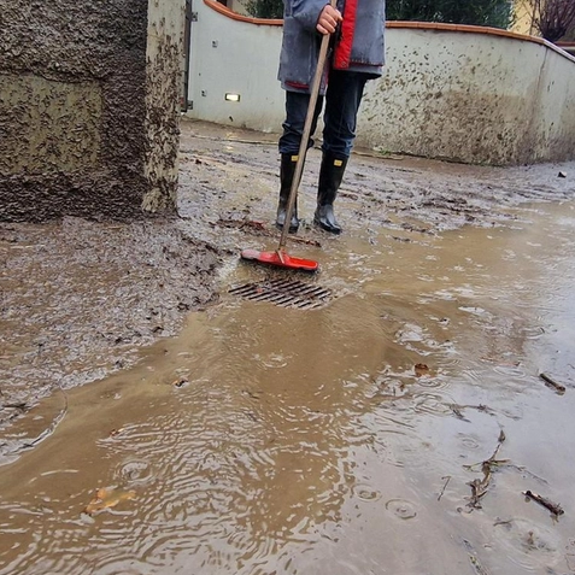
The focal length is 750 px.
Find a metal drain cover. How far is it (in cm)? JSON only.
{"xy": [285, 293], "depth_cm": 274.9}
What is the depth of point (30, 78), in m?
2.736
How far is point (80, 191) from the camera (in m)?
2.951
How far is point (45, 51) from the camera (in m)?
2.744
